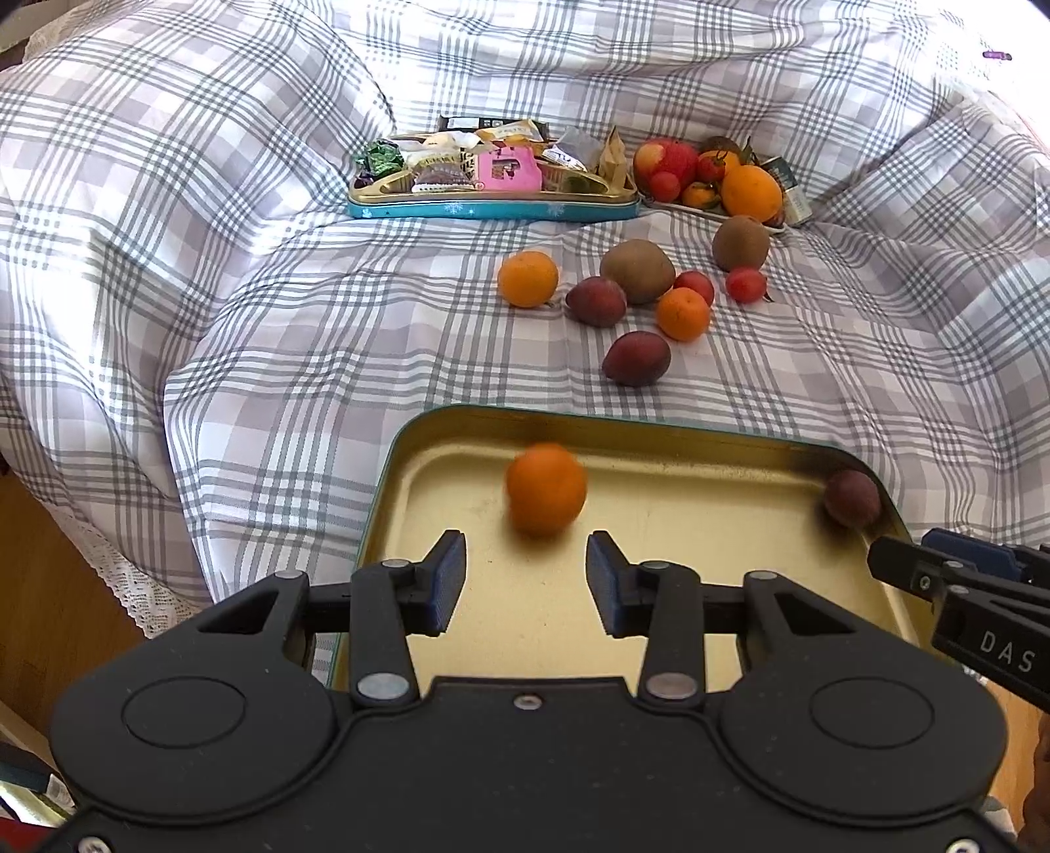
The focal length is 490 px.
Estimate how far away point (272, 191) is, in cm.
39.0
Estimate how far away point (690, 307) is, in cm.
32.9
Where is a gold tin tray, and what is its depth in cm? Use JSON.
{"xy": [724, 547], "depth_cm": 26.0}
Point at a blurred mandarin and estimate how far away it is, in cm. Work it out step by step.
Position in the image: (546, 489)
Edges: (505, 492), (587, 492)
Size in the image = 587 − 505 = 82 px
True size ≈ 4.0 cm
Distance from the camera = focal length × true size ÷ size in the image = 490 × 4.0 ÷ 82 = 23.9 cm
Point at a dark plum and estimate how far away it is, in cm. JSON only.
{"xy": [852, 497], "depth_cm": 26.3}
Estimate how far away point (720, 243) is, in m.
0.41
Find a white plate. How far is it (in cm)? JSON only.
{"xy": [700, 212], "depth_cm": 48.3}
